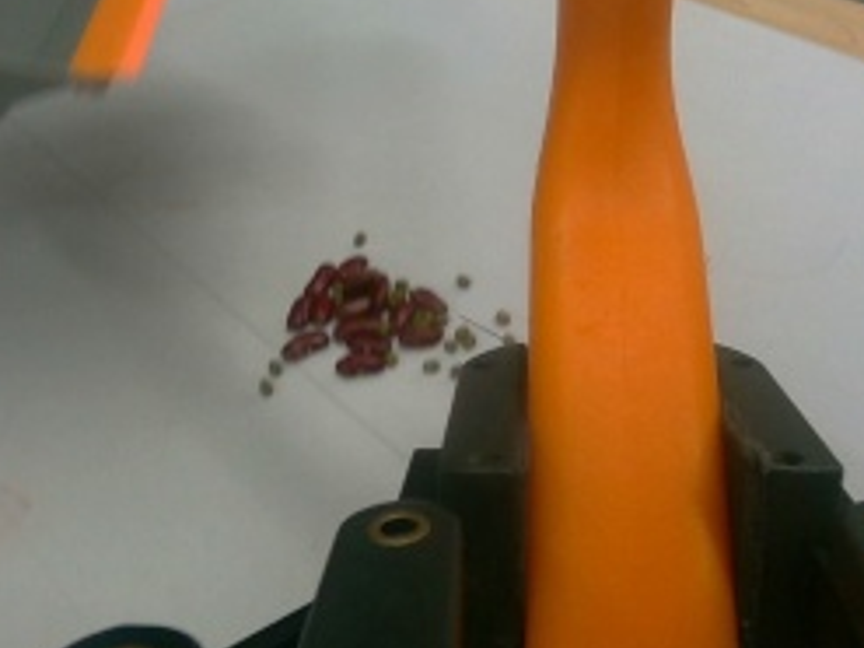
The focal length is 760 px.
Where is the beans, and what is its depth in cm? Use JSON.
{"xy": [369, 320], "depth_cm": 26.3}
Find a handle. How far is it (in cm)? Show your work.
Pixel: (620, 260)
Edges: (529, 364), (715, 364)
Apparent size = 715 − 529 = 186 px
True size ≈ 2.2 cm
Depth = focal length × true size ÷ apparent size = 760 × 2.2 ÷ 186 = 9.0 cm
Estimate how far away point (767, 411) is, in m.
0.09
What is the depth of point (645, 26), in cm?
11.3
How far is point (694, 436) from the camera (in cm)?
8.6
